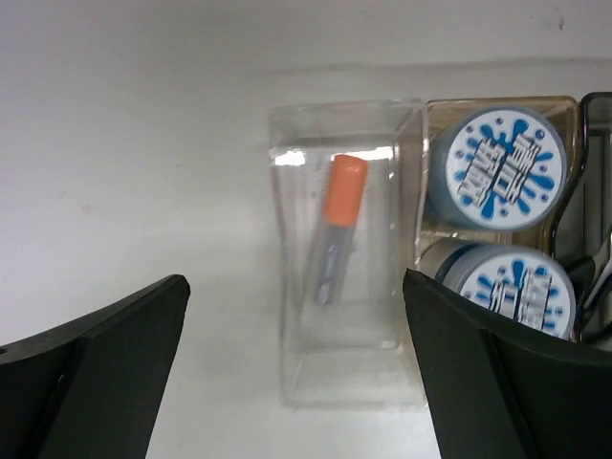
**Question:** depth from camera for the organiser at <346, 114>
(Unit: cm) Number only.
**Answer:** 25.9

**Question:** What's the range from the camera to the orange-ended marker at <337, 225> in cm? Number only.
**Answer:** 26.4

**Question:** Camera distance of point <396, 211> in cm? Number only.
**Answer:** 26.5

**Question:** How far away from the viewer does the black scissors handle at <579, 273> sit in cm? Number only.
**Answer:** 24.7

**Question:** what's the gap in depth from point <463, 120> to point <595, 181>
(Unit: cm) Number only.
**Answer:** 6.5

